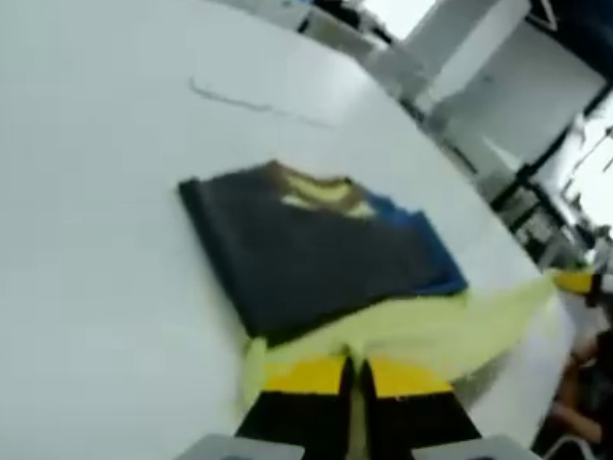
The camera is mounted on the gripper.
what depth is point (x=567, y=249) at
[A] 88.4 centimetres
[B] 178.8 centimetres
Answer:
B
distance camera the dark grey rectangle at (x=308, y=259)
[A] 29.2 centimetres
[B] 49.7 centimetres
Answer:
A
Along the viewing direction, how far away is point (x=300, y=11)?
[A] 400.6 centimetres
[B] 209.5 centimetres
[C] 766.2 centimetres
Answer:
B
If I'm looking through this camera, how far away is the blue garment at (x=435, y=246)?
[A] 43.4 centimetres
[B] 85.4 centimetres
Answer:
A
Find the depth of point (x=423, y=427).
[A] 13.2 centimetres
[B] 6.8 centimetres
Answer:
B
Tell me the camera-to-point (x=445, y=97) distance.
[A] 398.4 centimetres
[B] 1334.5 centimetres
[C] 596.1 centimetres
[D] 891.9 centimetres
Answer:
A
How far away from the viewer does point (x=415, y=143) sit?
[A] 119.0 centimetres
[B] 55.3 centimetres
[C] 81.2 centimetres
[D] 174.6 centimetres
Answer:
C
